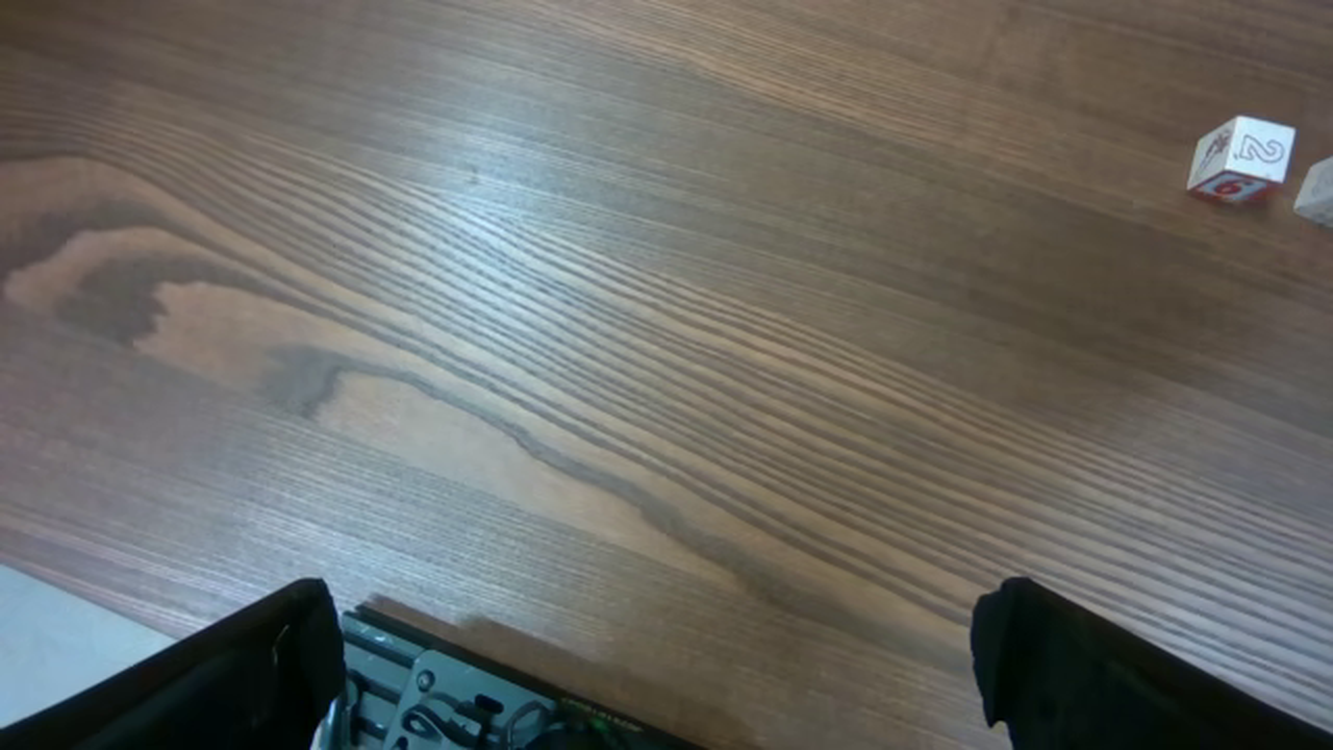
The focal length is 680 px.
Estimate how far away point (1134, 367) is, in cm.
36.7
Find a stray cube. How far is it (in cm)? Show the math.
Location: (1242, 155)
Endpoints: (1231, 201), (1251, 116)
Apparent size = √((1251 - 1231)² + (201 - 116)²) = 87 px
Actual size ≈ 4.3 cm
Depth = focal length · actual size / apparent size = 680 · 4.3 / 87 = 33.6 cm
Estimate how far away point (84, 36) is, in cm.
42.5
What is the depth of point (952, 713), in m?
0.35
